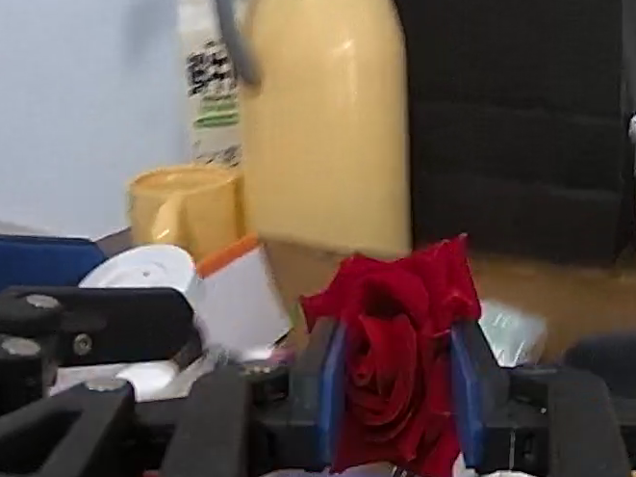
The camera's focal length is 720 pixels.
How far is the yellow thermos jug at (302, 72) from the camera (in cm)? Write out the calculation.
True size ≈ 12.8 cm
Endpoints: (241, 82), (405, 58)
Size in the image = √((405 - 241)² + (82 - 58)²) = 166 px
Distance from the camera = focal length · true size / size in the image = 720 · 12.8 / 166 = 55.5 cm
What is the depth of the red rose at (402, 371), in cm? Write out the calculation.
True size ≈ 4.6 cm
Endpoints: (384, 261), (420, 475)
Size in the image = √((420 - 384)² + (475 - 261)²) = 217 px
Distance from the camera = focal length · true size / size in the image = 720 · 4.6 / 217 = 15.3 cm
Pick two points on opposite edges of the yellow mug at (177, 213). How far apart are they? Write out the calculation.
True size ≈ 9.4 cm
Endpoints: (130, 216), (243, 210)
Size in the image = √((243 - 130)² + (216 - 210)²) = 113 px
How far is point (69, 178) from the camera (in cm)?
108.4
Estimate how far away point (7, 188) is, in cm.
119.1
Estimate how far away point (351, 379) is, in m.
0.134
